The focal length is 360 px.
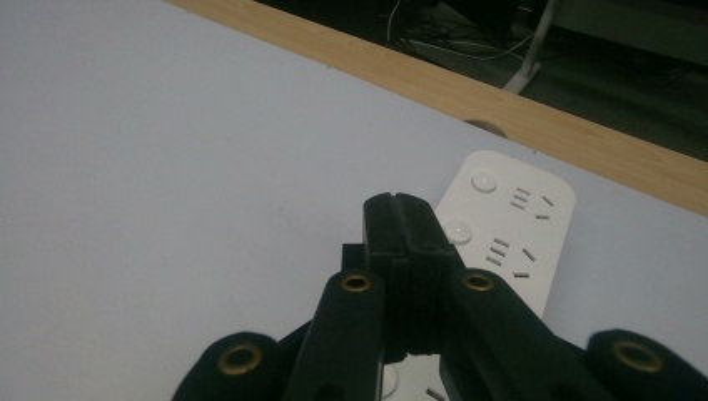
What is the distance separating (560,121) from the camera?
31.9cm

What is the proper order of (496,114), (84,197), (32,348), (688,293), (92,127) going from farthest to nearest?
(496,114)
(92,127)
(84,197)
(688,293)
(32,348)

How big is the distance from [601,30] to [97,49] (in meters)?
1.39

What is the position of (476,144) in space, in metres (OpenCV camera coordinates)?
(0.092, -0.042, 0.272)

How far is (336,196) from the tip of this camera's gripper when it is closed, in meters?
0.13

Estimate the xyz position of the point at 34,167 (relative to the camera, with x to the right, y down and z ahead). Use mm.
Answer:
(-222, -22, 250)

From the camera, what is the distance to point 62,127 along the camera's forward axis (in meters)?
0.28

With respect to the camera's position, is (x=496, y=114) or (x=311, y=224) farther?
(x=496, y=114)

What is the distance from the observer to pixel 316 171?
25.3 cm

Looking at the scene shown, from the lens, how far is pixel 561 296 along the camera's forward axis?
19.9 centimetres

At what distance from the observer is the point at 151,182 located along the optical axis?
9.60 inches

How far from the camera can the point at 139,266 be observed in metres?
0.20

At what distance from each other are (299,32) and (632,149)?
34.2 centimetres

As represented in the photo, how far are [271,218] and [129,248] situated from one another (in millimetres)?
83

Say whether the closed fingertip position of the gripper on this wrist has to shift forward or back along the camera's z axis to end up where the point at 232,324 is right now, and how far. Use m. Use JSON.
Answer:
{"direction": "forward", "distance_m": 0.072}

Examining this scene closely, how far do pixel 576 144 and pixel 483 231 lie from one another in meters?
0.18

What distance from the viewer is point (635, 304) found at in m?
0.20

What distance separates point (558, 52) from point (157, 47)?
6.277 feet

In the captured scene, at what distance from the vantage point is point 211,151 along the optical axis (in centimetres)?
26.4

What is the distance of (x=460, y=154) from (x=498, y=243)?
99 mm

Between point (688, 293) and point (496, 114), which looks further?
point (496, 114)

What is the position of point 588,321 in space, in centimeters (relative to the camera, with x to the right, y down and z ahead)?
(12.5, 6.4, 19.1)

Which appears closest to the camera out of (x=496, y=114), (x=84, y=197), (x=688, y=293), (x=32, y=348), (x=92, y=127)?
(x=32, y=348)

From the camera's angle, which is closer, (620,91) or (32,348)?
(32,348)

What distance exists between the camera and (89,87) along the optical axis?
1.021ft

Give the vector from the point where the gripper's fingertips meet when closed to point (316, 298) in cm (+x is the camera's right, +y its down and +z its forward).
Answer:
(-2.9, 4.6, 8.2)

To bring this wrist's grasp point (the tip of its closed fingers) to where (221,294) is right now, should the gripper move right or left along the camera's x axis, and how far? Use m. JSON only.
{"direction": "left", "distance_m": 0.080}
